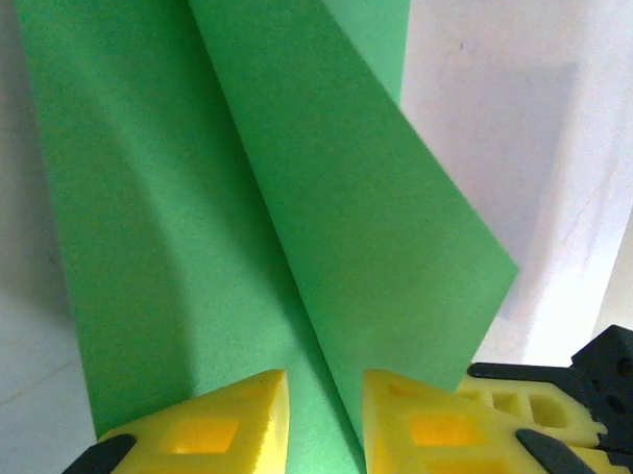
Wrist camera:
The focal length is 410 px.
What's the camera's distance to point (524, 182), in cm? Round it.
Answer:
The camera is 22cm from point (524, 182).
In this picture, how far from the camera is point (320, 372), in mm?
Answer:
Its depth is about 125mm.
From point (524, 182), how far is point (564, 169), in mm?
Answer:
It comes to 69mm.
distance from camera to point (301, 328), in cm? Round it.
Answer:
Somewhere near 12cm.
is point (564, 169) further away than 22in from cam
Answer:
no
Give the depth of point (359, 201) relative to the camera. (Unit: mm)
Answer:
It's roughly 86mm from the lens.
